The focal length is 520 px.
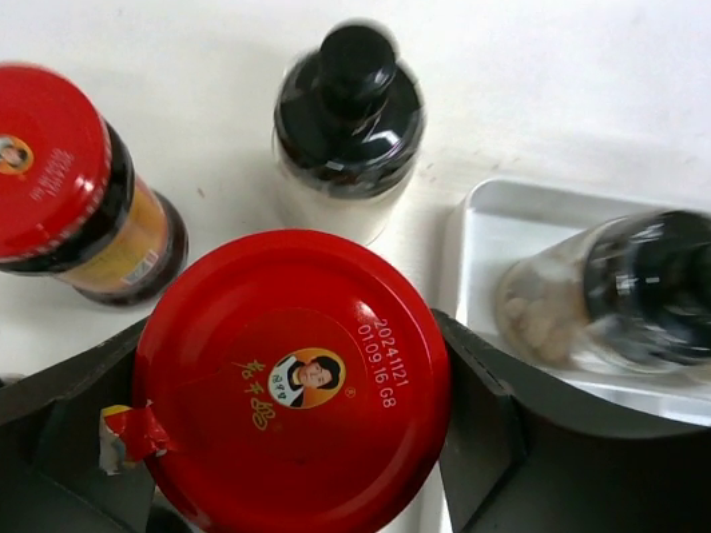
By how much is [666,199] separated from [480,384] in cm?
28.4

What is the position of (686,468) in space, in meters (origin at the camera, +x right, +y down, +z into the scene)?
(0.029, 0.018, 0.047)

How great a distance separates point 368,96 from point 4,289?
234 millimetres

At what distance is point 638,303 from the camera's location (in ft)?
0.618

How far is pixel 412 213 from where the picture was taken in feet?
0.998

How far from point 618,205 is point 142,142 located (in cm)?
26.5

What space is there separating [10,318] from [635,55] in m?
0.407

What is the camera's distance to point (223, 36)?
1.039ft

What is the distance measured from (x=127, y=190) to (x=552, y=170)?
243 mm

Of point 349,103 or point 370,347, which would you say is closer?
point 370,347

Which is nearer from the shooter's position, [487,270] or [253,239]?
[253,239]

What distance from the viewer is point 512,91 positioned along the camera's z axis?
32.7 centimetres

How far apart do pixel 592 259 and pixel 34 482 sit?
0.648 ft

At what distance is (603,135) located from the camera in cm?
32.6

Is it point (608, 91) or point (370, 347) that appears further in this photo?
point (608, 91)

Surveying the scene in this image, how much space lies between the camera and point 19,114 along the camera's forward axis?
156 mm

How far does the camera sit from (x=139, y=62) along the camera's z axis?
30.8cm

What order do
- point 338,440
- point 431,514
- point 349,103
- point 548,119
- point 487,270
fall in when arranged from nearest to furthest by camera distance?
point 338,440, point 349,103, point 431,514, point 487,270, point 548,119

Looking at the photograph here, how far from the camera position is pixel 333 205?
21.5cm

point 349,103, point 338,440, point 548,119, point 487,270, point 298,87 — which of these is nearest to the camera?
point 338,440

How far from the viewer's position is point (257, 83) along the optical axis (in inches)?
12.29

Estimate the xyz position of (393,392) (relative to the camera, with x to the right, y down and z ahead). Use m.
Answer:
(0.007, 0.025, 0.104)

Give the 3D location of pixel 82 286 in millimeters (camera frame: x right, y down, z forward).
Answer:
(-118, 9, 216)
